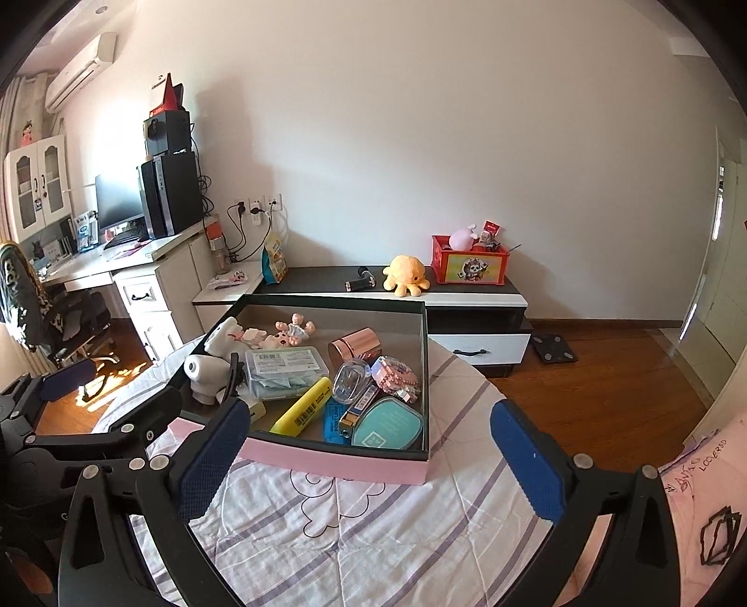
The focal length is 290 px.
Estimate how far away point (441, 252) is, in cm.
118.7
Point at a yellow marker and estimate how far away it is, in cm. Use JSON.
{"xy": [294, 420], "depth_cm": 26.9}
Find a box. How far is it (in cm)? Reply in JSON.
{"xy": [398, 323], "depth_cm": 41.4}
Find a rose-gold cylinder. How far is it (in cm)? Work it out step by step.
Location: (362, 344)
Endpoints: (329, 354), (380, 342)
Size in the image = √((380 - 329)² + (354 - 342)²) = 52 px
Actual size ≈ 6.3 cm
Depth = focal length · actual size / size in the image = 290 · 6.3 / 52 = 35.1 cm
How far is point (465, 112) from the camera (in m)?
1.02
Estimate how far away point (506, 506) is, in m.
0.20
